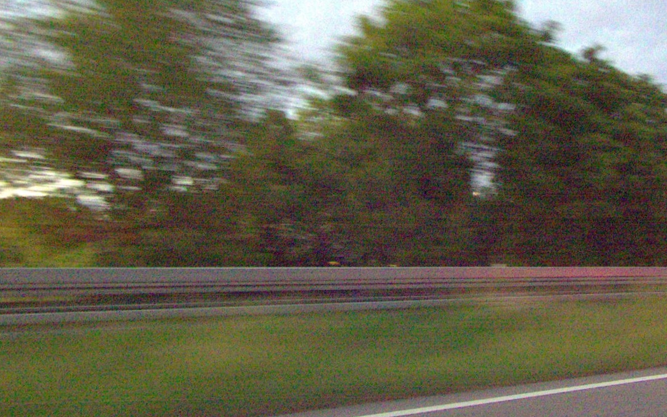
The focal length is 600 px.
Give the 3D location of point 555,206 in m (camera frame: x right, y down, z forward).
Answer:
(10.63, -0.14, 28.12)

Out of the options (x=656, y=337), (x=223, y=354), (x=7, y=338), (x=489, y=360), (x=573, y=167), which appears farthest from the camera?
(x=573, y=167)

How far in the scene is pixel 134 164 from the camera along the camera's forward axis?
883 inches

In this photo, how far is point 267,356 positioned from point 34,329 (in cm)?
263

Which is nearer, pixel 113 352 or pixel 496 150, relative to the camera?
pixel 113 352

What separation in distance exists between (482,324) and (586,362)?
1.69 meters

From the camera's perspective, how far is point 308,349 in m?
6.99

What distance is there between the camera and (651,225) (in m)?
35.9

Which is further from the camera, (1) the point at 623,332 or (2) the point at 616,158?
(2) the point at 616,158

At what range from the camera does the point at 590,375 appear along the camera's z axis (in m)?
6.80

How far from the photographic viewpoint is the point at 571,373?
6.78 metres

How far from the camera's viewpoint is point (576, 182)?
83.3 ft

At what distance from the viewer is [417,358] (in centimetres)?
724

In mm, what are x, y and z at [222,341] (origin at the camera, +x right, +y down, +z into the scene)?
(-1226, 1433, 6805)

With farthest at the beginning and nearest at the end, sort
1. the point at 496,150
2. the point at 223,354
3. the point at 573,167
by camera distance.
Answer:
the point at 573,167, the point at 496,150, the point at 223,354

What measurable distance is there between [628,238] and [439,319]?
25.4m

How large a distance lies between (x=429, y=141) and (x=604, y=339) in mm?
18030

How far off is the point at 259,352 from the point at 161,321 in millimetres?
1376

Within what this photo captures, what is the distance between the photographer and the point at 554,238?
28.4 meters

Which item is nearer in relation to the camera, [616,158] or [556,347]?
[556,347]

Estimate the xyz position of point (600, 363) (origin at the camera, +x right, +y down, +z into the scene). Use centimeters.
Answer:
(327, 182, 705)

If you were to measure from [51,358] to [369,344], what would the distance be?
347 cm

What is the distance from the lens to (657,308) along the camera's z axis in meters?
10.0
